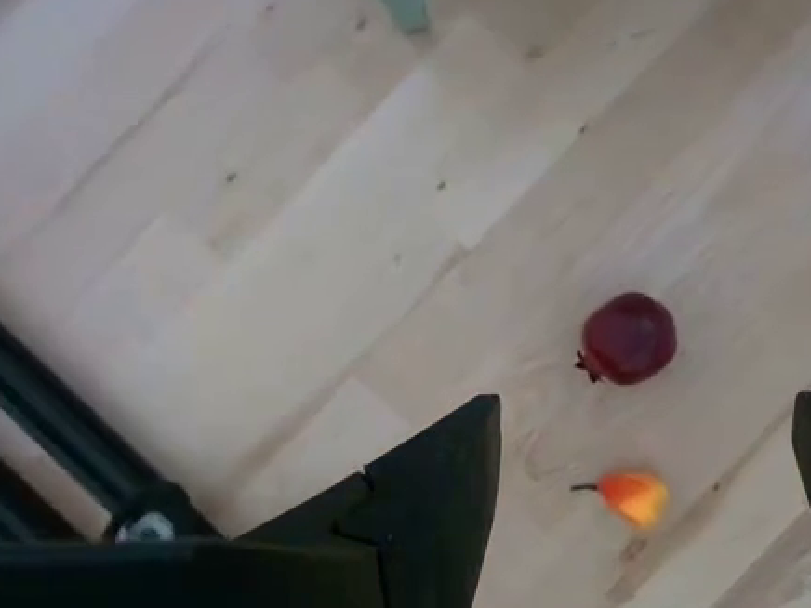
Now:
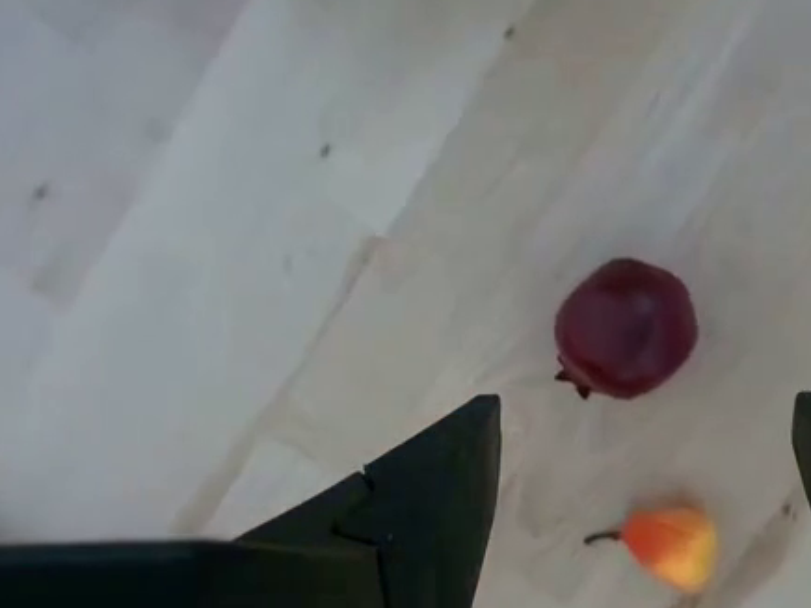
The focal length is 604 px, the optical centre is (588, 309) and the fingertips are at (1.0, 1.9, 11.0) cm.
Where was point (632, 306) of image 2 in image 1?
[638, 324]
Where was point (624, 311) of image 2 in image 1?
[632, 326]
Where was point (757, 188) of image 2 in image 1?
[732, 261]
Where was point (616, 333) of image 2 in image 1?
[624, 340]
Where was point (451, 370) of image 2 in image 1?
[497, 355]
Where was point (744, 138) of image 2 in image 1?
[729, 226]
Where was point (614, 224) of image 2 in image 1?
[632, 267]
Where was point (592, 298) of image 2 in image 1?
[611, 314]
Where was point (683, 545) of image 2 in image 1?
[643, 496]
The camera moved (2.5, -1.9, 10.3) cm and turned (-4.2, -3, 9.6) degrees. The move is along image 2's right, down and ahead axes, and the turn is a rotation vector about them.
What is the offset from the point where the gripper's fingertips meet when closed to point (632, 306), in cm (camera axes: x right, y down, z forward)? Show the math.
Match in image 1: (638, 324)
Lens distortion: small
With the camera's turn undone = (638, 324) rotated by (4.2, 3, -9.6) degrees = (668, 269)
Disparity in y = 269 − 306 = -37 px
Pixels from centre = 269 − 309 = -40 px
Depth = (focal length × move down − pixels from centre × move ahead) / disparity = (604 × (-1.9) − (-40) × 10.3) / (-37) = (-1147.6 − (-412)) / (-37) = -735.6 / (-37) = 19.9 cm
Right of the camera = (x − centre x) × depth / focal length = (632 − 588) × 19.9 / 604 = 1.4 cm
Down from the camera = (y − centre y) × depth / focal length = (306 − 309) × 19.9 / 604 = -0.1 cm
Offset = (right, down, depth) − fingertips = (1.4, -0.1, 19.9) − (1.0, 1.9, 11.0) = (0.4, -2.0, 8.9) cm
If I closed now, would that point be between the fingertips? no
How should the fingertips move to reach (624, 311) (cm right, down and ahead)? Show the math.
Match in image 1: (632, 326)
Lens distortion: small
With the camera's turn undone = (632, 326) rotated by (4.2, 3, -9.6) degrees = (662, 272)
Disparity in y = 272 − 311 = -39 px
Pixels from centre = 272 − 309 = -37 px
Depth = (focal length × move down − pixels from centre × move ahead) / disparity = (604 × (-1.9) − (-37) × 10.3) / (-39) = (-1147.6 − (-381.1)) / (-39) = -766.5 / (-39) = 19.7 cm
Right of the camera = (x − centre x) × depth / focal length = (624 − 588) × 19.7 / 604 = 1.2 cm
Down from the camera = (y − centre y) × depth / focal length = (311 − 309) × 19.7 / 604 = 0.1 cm
Offset = (right, down, depth) − fingertips = (1.2, 0.1, 19.7) − (1.0, 1.9, 11.0) = (0.2, -1.8, 8.7) cm
If I closed now, would that point be between the fingertips? no
